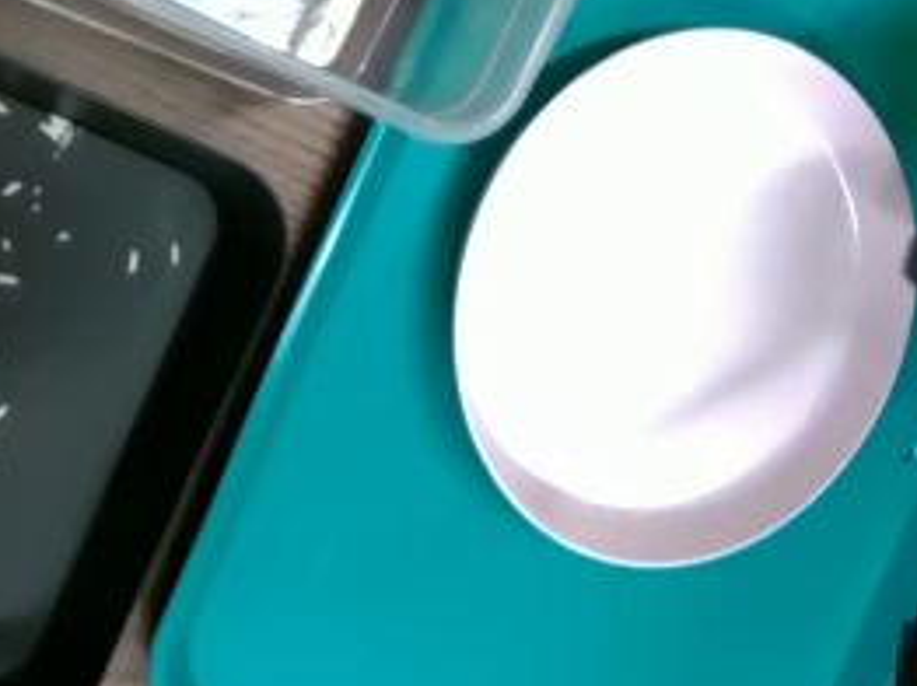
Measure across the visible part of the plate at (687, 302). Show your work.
Actual size ≈ 18.8 cm
Opposite edges: (682, 33), (682, 565)
Apparent size = 565 - 33 = 532 px
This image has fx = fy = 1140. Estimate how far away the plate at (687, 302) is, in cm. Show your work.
Depth = focal length × actual size / apparent size = 1140 × 18.8 / 532 = 40.3 cm
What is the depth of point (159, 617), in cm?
35.4
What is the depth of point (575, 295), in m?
0.388
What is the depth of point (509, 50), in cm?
26.8
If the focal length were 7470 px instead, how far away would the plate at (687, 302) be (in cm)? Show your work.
Depth = focal length × actual size / apparent size = 7470 × 18.8 / 532 = 264.0 cm
